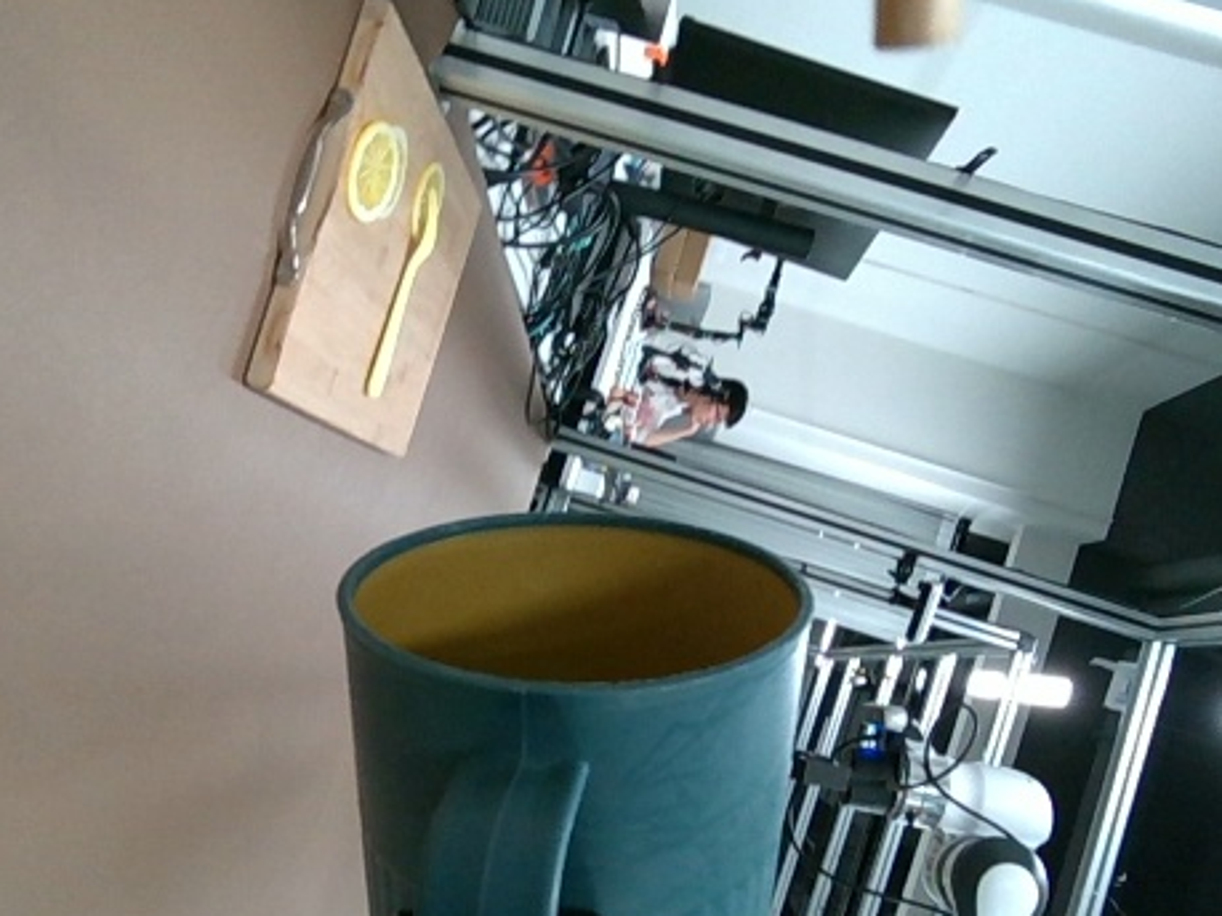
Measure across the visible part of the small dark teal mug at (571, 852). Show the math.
Physical size ≈ 6.6 cm
Edges: (369, 873), (779, 832)
Size in pixels = √((779 - 369)² + (873 - 832)²) = 412 px
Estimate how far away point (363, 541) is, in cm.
94.9
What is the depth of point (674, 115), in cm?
69.3
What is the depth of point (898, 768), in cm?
120.7
